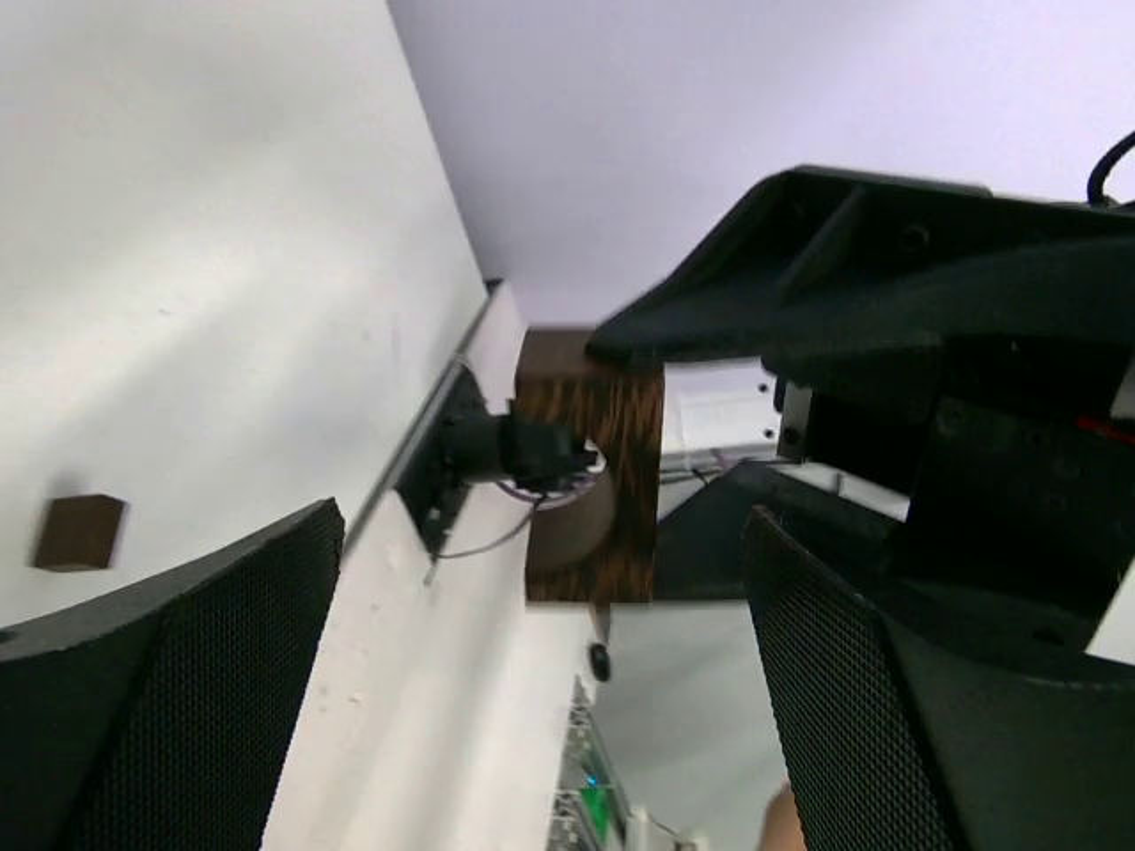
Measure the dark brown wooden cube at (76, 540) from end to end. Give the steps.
Real size ≈ 3.1 cm
Edges: (69, 570), (88, 496)
Size in pixels = √((88 - 69)² + (570 - 496)²) = 76 px
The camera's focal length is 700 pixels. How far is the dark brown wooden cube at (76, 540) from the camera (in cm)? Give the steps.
Depth = focal length · real size / size in pixels = 700 · 3.1 / 76 = 28.6 cm
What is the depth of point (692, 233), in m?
0.783
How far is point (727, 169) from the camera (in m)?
0.735
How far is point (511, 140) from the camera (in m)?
0.750
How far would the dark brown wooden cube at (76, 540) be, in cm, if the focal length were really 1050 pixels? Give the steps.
Depth = focal length · real size / size in pixels = 1050 · 3.1 / 76 = 42.8 cm
